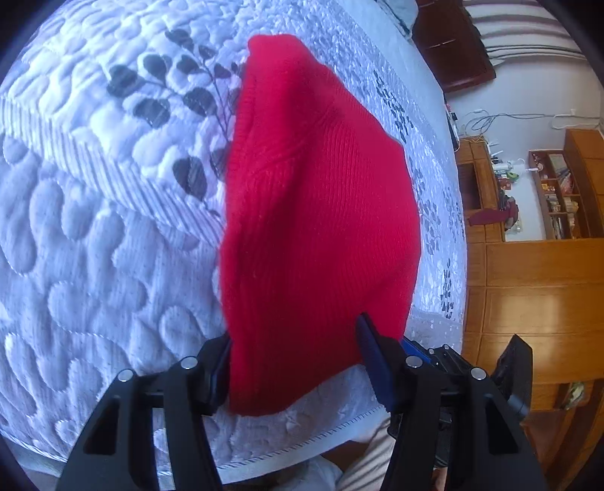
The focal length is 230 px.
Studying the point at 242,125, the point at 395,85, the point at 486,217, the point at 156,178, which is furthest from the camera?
the point at 486,217

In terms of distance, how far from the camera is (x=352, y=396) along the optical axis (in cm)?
21.6

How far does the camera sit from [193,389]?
6.4 cm

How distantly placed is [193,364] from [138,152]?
95 millimetres

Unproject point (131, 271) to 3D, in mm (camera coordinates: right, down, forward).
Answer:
(-72, 6, 79)

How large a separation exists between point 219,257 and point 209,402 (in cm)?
7.1

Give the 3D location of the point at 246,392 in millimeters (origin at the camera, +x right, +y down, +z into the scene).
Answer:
(-28, 70, 103)

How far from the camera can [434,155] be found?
1.923ft

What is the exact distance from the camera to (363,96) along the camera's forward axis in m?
0.306

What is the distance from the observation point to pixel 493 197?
1485 mm

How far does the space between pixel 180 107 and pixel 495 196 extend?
2314 mm

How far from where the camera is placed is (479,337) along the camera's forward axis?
130.7 cm

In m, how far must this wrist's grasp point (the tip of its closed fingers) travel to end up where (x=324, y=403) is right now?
0.107

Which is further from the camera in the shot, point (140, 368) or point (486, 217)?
point (486, 217)

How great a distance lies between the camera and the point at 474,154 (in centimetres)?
167.1

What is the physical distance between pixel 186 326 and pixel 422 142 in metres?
0.662

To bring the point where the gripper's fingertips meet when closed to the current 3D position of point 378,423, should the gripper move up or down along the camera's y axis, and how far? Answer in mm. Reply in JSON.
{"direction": "down", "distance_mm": 253}

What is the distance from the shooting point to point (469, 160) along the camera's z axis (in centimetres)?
171.9

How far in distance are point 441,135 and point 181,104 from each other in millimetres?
1005

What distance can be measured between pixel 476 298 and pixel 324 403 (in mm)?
1848

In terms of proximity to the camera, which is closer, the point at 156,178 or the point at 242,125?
the point at 156,178

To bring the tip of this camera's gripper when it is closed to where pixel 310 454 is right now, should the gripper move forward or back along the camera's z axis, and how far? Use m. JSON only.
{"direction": "forward", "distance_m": 0.053}

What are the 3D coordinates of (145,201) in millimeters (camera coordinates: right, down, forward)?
(-69, -25, 84)

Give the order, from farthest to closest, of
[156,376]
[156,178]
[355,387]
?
[355,387] → [156,178] → [156,376]

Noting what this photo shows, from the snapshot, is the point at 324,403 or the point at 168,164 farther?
the point at 324,403

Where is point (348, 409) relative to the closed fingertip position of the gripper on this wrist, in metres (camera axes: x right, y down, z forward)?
(0.053, 0.135, 0.082)

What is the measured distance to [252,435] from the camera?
12.0cm
